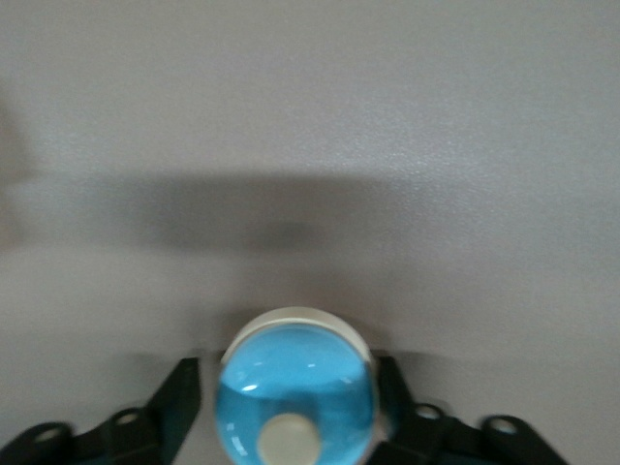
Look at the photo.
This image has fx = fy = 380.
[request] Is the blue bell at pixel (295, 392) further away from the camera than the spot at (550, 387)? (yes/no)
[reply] no
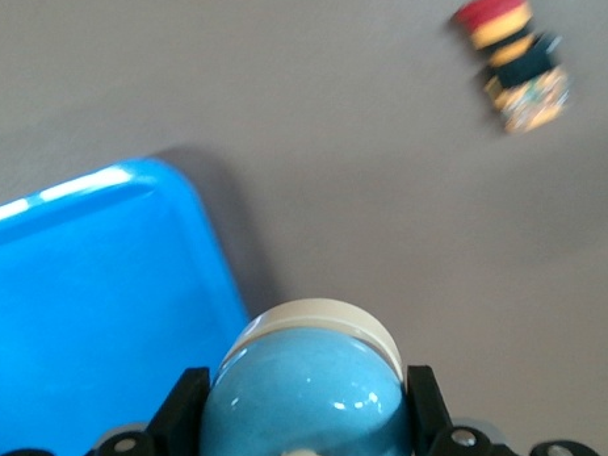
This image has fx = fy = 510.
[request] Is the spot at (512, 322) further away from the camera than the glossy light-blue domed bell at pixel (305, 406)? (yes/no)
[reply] yes
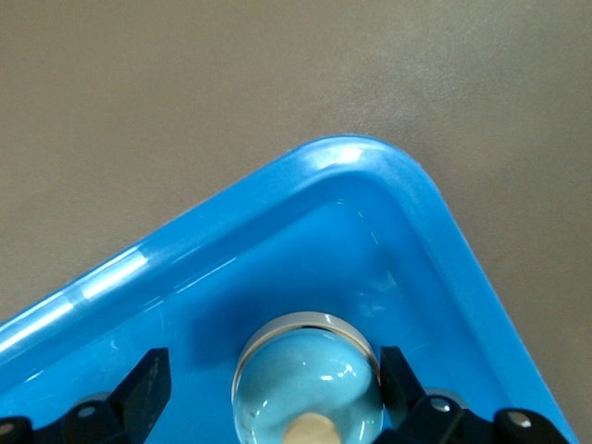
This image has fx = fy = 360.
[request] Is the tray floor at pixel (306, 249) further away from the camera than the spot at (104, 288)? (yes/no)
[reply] yes
